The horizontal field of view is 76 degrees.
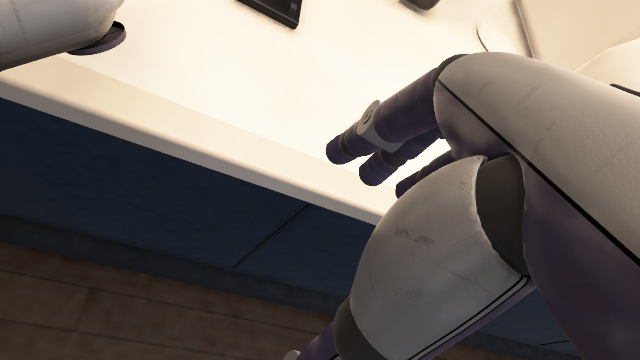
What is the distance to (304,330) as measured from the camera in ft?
5.12

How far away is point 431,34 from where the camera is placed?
0.94 m

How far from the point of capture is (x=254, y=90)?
58.8cm

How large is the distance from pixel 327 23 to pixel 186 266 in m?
0.95

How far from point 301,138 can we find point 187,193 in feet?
1.64

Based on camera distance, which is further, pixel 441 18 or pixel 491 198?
pixel 441 18

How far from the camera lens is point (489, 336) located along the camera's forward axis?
1.91 metres

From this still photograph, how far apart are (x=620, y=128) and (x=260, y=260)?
4.304 ft

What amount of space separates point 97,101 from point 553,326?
1.91 m

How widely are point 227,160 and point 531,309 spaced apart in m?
1.48

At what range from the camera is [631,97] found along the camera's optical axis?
0.07m

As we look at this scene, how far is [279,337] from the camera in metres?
1.50

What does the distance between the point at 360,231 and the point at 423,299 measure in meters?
1.02

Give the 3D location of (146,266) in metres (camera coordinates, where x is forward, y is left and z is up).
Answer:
(1.304, 0.553, -0.276)

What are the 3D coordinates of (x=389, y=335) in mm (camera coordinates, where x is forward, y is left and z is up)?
(94, -16, -36)

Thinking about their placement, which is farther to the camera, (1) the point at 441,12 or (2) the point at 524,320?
(2) the point at 524,320

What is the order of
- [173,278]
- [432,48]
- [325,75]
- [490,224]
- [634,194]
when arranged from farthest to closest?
[173,278] → [432,48] → [325,75] → [490,224] → [634,194]

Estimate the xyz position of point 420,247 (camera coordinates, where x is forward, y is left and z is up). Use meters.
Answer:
(0.083, -0.020, -0.014)

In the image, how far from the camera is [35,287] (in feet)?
3.93

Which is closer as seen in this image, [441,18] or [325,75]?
[325,75]

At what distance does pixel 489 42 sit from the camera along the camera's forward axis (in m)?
1.05

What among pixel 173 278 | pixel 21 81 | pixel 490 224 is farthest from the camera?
pixel 173 278

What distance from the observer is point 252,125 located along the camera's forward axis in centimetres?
55.8
